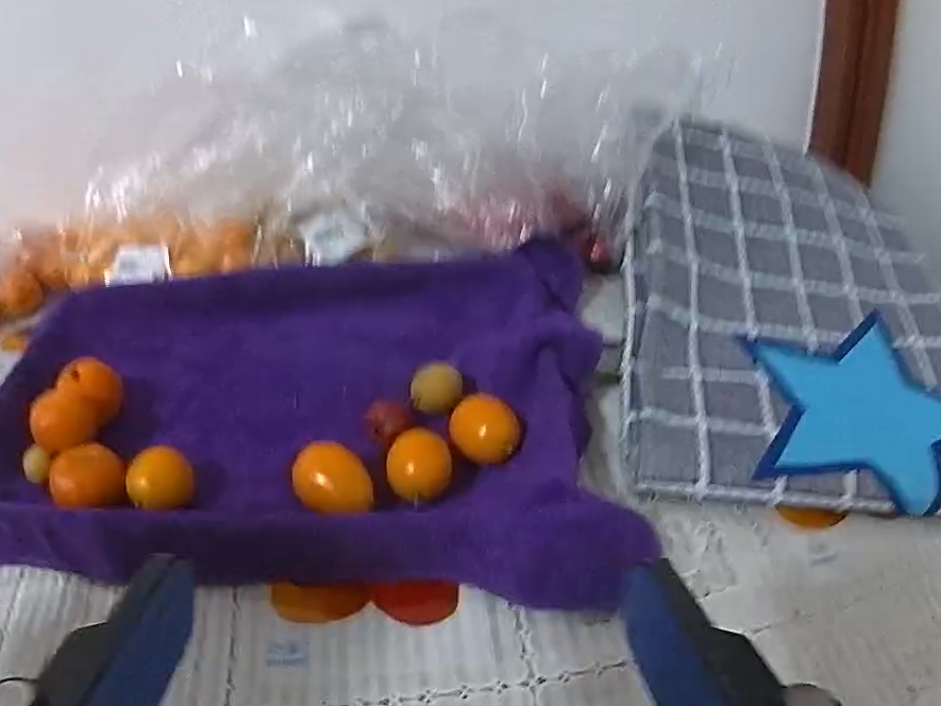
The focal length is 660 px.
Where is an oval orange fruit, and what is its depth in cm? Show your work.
Pixel: (329, 481)
Opposite edges: (291, 477), (370, 477)
Size in the image = 370 - 291 = 79 px
Actual size ≈ 3.7 cm
Distance from the camera = focal length · actual size / size in the image = 660 · 3.7 / 79 = 30.9 cm
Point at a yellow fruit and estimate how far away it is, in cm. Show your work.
Pixel: (417, 466)
Opposite edges: (386, 466), (452, 466)
Size in the image = 452 - 386 = 66 px
Actual size ≈ 3.0 cm
Distance from the camera = focal length · actual size / size in the image = 660 · 3.0 / 66 = 30.0 cm
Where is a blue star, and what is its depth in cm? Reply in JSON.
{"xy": [860, 413], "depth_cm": 29.6}
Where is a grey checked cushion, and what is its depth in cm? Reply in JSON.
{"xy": [748, 235], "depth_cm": 39.2}
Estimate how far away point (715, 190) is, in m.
0.41
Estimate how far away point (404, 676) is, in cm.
24.6
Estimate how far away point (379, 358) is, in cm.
39.5
